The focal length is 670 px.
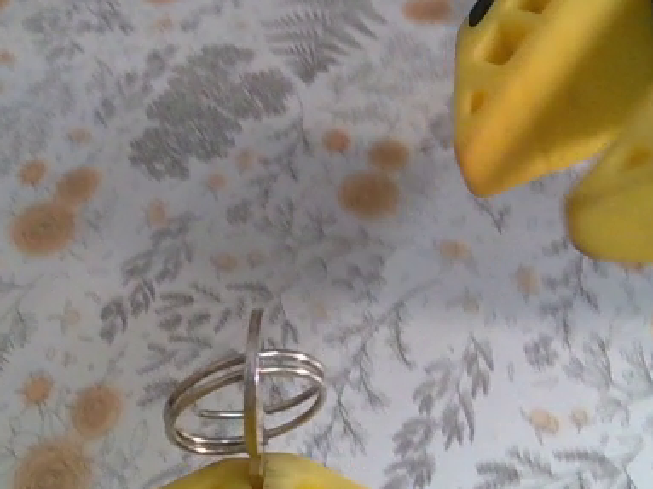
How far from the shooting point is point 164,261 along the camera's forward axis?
416 mm

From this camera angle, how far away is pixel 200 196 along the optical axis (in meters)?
0.449

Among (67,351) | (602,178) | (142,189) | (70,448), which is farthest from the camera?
(142,189)

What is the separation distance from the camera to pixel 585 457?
349 mm

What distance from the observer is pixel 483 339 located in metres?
0.389

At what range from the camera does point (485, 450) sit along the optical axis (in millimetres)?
350

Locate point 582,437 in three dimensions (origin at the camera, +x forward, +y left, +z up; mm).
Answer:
(356, -130, -99)

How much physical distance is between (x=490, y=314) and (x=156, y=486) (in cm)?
21.1

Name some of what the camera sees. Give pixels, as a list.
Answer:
- double wire ring (246, 402)
- key (256, 351)

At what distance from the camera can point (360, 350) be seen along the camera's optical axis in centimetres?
38.3

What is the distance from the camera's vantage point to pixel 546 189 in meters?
0.459

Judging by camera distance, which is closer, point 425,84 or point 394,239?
point 394,239

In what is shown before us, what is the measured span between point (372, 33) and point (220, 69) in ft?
0.429

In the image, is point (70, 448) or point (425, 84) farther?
point (425, 84)

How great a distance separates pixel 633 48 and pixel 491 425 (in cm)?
24.4

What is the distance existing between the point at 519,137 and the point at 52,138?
41.6 centimetres

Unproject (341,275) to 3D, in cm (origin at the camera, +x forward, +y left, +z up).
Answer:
(41.4, -0.8, -1.9)

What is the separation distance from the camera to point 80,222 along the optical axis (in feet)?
1.422
